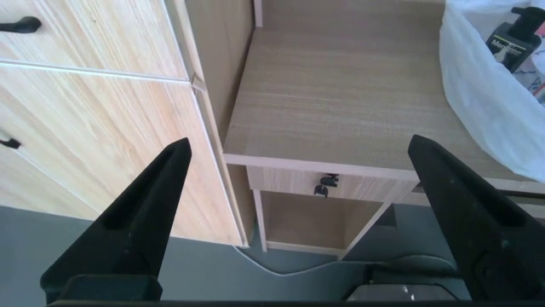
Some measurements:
**Question:** How far is it from the shopping bag seen at x=485, y=94 over to the pump bottle seen at x=515, y=38? Answer in a sentence.
**Answer:** Taking depth into account, the shopping bag seen at x=485, y=94 and the pump bottle seen at x=515, y=38 are 12.2 centimetres apart.

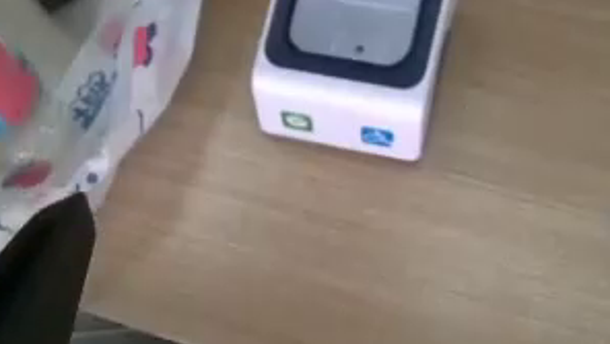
**Question:** How far is it from pixel x=608, y=11 over to the scanner seen at x=357, y=29? Answer in a sentence.
**Answer:** Taking depth into account, pixel x=608, y=11 and the scanner seen at x=357, y=29 are 17.1 centimetres apart.

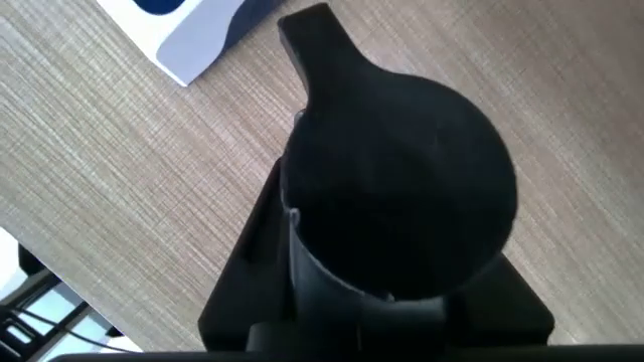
**Question:** How far is it from pixel x=73, y=122 over to pixel x=408, y=31? Answer in a sentence.
**Answer:** Taking depth into account, pixel x=73, y=122 and pixel x=408, y=31 are 18.7 centimetres apart.

